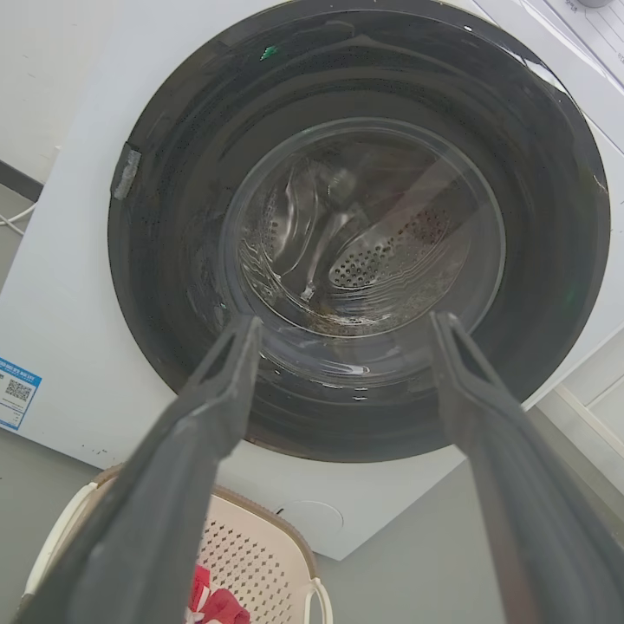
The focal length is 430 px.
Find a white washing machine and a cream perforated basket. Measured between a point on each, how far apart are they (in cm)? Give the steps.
White washing machine: at (348, 165), depth ~ 44.3 cm
Cream perforated basket: at (256, 557), depth ~ 57.1 cm
Gap in the image plane ~ 50.7 cm
Depth gap = 57.1 - 44.3 = 12.8 cm
Straight-line distance = sqrt(gap in the image plane**2 + depth gap**2) = sqrt(50.7**2 + 12.8**2) = 52.3 cm
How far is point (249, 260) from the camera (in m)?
0.495
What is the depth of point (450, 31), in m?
0.334
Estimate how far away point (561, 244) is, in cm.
42.2
